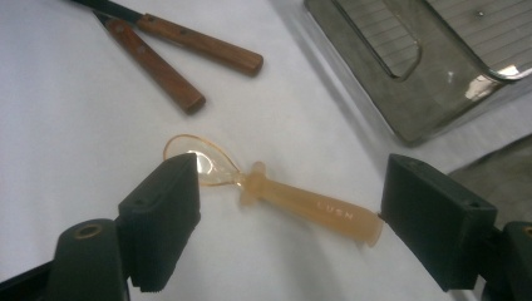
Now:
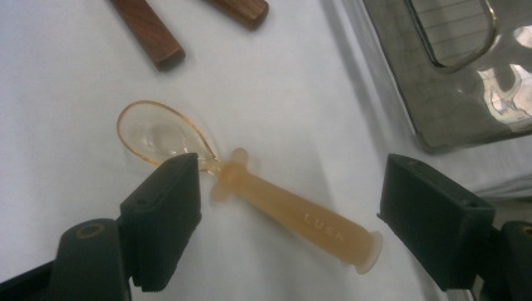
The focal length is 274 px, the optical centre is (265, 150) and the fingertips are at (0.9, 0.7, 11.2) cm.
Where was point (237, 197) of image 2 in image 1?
[261, 200]
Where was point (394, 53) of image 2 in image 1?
[364, 77]
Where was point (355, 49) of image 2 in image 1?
[334, 79]
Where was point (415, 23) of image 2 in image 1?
[374, 54]
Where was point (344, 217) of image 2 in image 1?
[350, 203]
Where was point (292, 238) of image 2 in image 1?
[310, 229]
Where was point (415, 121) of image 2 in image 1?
[392, 123]
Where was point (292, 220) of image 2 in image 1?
[308, 209]
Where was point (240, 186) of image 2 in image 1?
[262, 190]
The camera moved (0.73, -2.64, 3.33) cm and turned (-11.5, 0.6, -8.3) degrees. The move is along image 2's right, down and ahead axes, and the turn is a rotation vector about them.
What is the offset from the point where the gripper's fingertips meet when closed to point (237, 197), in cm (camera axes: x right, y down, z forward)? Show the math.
Same point in image 1: (261, 200)
Lens distortion: small
Corrected for the turn = (261, 200) rotated by (11.5, -0.6, 8.3) degrees = (255, 143)
Disparity in y = 143 − 197 = -54 px
Pixels from centre = 143 − 150 = -7 px
Depth = (focal length × move down − pixels from centre × move ahead) / disparity = (274 × (-2.64) − (-7) × 3.33) / (-54) = (-723.36 − (-23.31)) / (-54) = -700.05 / (-54) = 13.0 cm
Right of the camera = (x − centre x) × depth / focal length = (237 − 265) × 13.0 / 274 = -1.3 cm
Down from the camera = (y − centre y) × depth / focal length = (197 − 150) × 13.0 / 274 = 2.2 cm
From the fingertips = (right, down, depth) − fingertips = (-1.3, 2.2, 13.0) − (0.9, 0.7, 11.2) = (-2.2, 1.5, 1.8) cm
Would closing now pinch that exact spot? no
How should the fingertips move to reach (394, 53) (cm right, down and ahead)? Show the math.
Same point in image 1: (364, 77)
Lens distortion: small
Corrected for the turn = (364, 77) rotated by (11.5, -0.6, 8.3) degrees = (382, 31)
Disparity in y = 31 − 53 = -22 px
Pixels from centre = 31 − 150 = -119 px
Depth = (focal length × move down − pixels from centre × move ahead) / disparity = (274 × (-2.64) − (-119) × 3.33) / (-22) = (-723.36 − (-396.27)) / (-22) = -327.09 / (-22) = 14.9 cm
Right of the camera ≈ 7.1 cm
Down from the camera ≈ -5.4 cm
From the fingertips = (right, down, depth) − fingertips = (7.1, -5.4, 14.9) − (0.9, 0.7, 11.2) = (6.2, -6.1, 3.7) cm
Would closing now pinch that exact spot? no
